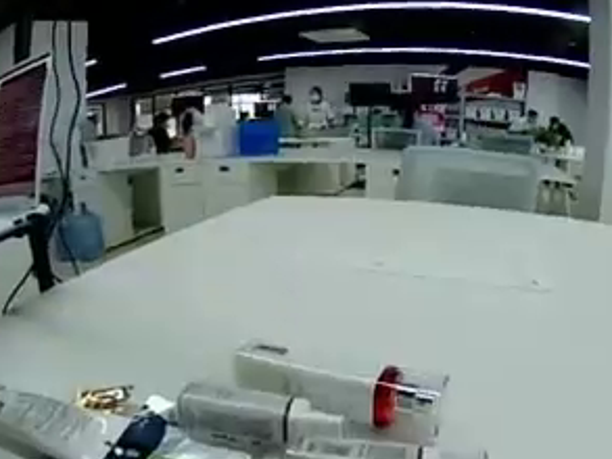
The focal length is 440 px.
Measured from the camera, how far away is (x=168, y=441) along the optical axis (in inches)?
10.87

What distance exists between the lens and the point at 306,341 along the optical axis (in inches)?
16.60

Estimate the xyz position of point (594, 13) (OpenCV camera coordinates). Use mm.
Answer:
(1747, -1522, 2164)

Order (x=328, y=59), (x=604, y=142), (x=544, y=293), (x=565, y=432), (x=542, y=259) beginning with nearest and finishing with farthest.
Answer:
(x=565, y=432) < (x=544, y=293) < (x=542, y=259) < (x=604, y=142) < (x=328, y=59)

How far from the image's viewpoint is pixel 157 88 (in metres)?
5.673

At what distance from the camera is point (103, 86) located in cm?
543.5

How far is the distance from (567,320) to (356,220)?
568 millimetres

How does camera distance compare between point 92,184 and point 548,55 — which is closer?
point 92,184

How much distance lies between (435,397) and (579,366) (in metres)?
0.179

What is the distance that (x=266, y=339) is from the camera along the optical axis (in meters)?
0.431

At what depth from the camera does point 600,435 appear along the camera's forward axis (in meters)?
0.242

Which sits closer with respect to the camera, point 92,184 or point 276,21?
point 92,184

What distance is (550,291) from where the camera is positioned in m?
0.520

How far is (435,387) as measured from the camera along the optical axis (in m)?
0.277

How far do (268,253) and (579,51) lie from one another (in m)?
5.418

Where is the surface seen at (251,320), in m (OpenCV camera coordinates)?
(-0.061, 0.098, 0.475)

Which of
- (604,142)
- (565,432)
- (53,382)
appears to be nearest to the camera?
(565,432)

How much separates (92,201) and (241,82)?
3.026m

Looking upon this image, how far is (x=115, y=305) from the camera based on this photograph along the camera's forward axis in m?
0.544

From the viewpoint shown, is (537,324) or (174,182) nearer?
(537,324)

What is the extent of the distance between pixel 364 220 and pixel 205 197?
2.203 m

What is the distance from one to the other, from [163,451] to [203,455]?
0.030 m

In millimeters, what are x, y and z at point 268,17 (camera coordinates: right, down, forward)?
(-510, -2524, 4788)
